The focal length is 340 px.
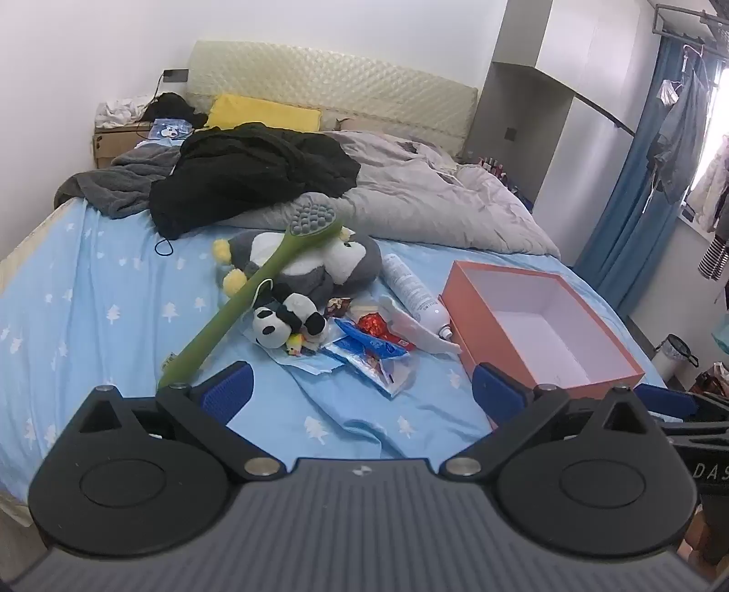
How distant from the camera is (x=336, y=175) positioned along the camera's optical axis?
96.7 cm

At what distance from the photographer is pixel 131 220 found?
2.351 feet

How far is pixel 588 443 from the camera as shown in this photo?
0.059m

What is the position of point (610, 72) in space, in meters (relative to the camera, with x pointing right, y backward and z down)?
(1.581, -1.419, -1.374)

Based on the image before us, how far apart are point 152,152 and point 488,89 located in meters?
2.027

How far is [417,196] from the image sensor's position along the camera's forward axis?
0.959 metres

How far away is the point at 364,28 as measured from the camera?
1647 mm

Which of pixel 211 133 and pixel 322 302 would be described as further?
pixel 211 133

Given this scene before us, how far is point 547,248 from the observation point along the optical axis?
3.771 ft

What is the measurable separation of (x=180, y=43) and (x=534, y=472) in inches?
94.47

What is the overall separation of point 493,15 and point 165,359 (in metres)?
2.531

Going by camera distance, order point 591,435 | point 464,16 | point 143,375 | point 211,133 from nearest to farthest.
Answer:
point 591,435
point 143,375
point 211,133
point 464,16

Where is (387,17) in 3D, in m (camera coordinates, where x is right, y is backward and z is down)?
(0.143, -1.617, -1.653)

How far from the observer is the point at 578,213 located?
2.103 m

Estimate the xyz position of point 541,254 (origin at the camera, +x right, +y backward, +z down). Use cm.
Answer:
(64.6, -112.6, -11.6)

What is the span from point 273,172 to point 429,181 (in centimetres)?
63.3

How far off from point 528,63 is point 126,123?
2.287 m

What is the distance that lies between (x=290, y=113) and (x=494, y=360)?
177.6cm

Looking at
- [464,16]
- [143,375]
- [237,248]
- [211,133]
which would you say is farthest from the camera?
[464,16]

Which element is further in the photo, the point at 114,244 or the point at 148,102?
the point at 148,102

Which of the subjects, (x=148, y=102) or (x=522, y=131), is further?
(x=522, y=131)

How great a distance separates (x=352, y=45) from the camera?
5.591 ft

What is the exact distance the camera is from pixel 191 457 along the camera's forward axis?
5.7 centimetres
